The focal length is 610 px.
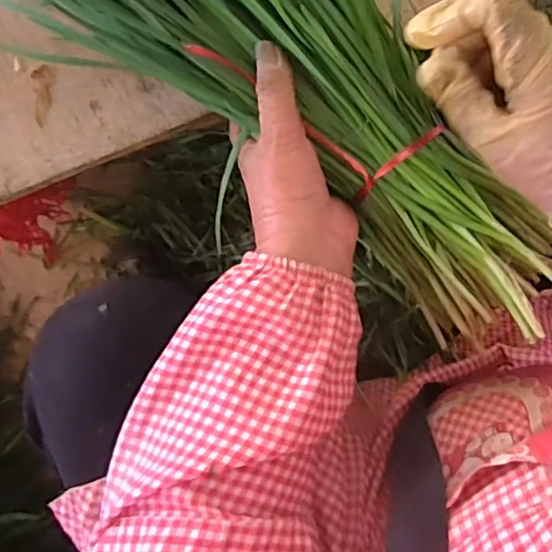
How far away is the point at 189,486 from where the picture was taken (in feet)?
0.940

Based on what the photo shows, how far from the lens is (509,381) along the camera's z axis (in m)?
0.367

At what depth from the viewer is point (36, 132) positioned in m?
0.439

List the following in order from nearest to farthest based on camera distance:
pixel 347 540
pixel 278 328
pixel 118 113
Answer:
pixel 278 328 → pixel 347 540 → pixel 118 113

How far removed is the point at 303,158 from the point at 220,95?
6.4 centimetres

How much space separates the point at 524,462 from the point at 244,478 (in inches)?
5.01

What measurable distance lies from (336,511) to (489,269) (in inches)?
6.15

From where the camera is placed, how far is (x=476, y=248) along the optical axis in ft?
1.082

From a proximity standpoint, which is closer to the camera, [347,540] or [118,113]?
[347,540]

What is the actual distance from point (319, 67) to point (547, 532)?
0.786 feet

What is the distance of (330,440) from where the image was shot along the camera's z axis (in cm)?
35.8

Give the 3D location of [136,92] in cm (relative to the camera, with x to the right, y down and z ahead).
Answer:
(-10.0, -13.6, 44.1)

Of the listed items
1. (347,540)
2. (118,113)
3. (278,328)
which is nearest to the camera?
(278,328)

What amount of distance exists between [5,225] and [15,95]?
10.51 inches

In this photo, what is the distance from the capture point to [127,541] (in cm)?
29.6

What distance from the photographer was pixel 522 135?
26.8 centimetres

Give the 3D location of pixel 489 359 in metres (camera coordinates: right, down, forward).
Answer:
(0.161, 0.060, 0.448)

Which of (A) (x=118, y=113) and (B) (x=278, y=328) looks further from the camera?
(A) (x=118, y=113)

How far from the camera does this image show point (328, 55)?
0.317m

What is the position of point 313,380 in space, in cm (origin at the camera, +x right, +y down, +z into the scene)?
(2.0, 4.9, 30.1)

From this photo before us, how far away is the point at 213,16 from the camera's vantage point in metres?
0.333

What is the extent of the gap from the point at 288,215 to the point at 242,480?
13.0 cm
